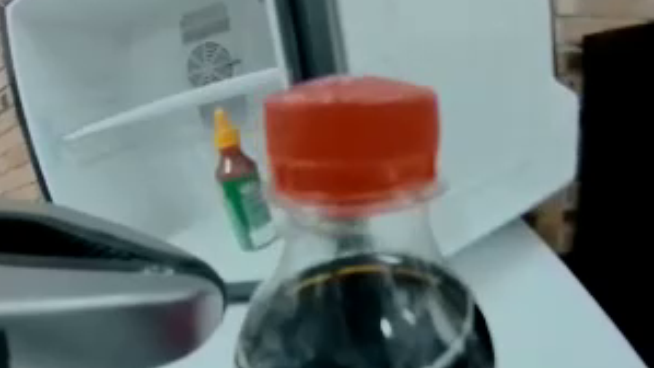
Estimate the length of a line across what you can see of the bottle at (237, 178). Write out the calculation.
Real size ≈ 17.5 cm
Edge pixels: (215, 112), (261, 246)
Apparent size = √((261 - 215)² + (246 - 112)²) = 142 px
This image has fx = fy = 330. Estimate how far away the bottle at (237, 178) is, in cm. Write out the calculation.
Distance = focal length · real size / apparent size = 330 · 17.5 / 142 = 40.7 cm
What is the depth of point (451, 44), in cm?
31.1
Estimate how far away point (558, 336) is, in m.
0.277
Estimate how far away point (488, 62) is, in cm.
34.7
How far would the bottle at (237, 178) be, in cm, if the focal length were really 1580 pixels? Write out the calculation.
Distance = focal length · real size / apparent size = 1580 · 17.5 / 142 = 194.7 cm
